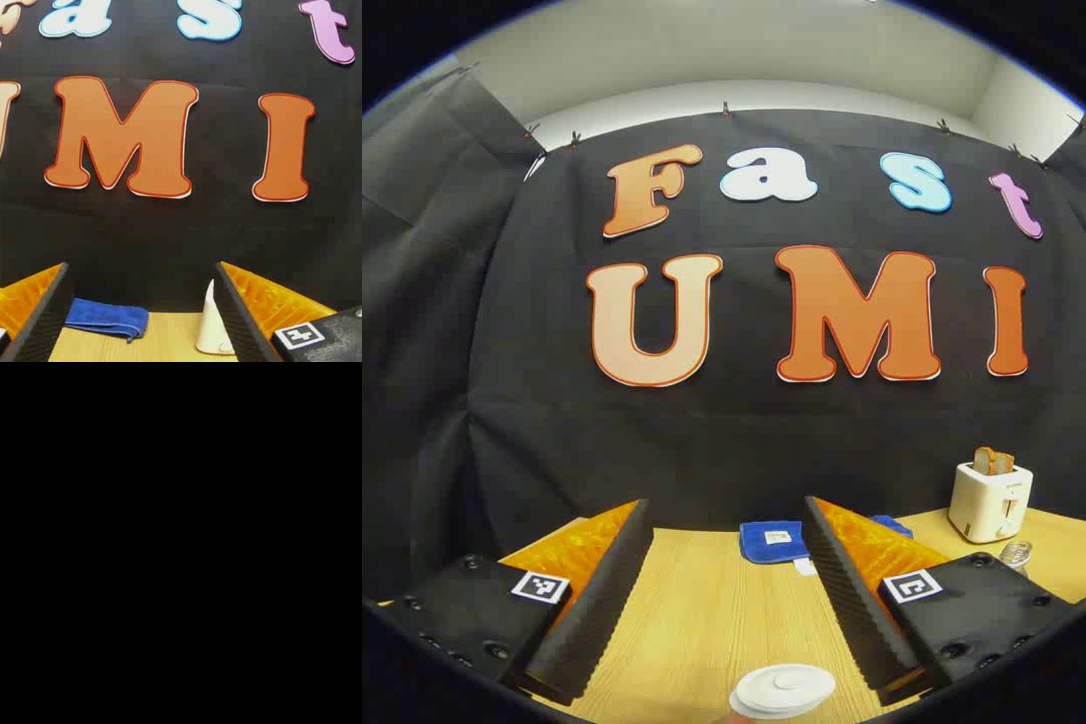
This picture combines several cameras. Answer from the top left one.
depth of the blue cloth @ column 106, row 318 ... 53.2 centimeters
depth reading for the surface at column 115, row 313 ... 55.9 centimeters
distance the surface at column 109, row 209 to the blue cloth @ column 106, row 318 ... 28.4 centimeters
